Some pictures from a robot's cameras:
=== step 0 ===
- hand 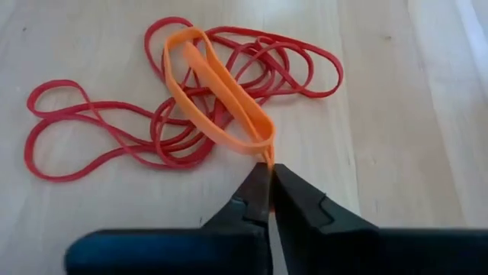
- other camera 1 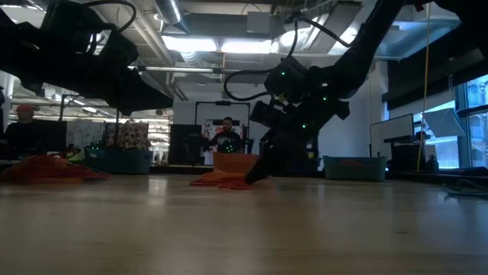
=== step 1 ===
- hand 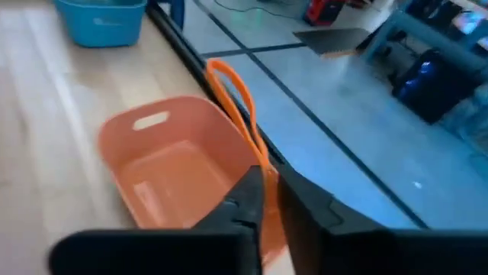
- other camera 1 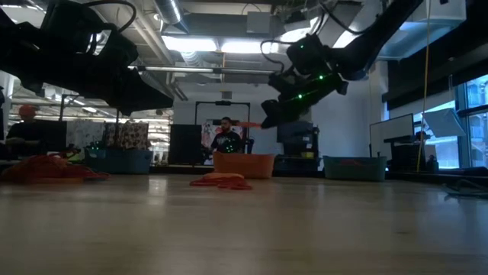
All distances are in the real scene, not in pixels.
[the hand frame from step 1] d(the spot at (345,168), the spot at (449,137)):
1265mm
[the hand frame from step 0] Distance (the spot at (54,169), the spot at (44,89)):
42mm
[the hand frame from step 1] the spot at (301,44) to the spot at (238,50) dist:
720mm
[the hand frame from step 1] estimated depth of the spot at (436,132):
2077mm
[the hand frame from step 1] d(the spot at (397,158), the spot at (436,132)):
699mm
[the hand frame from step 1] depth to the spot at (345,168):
1518mm
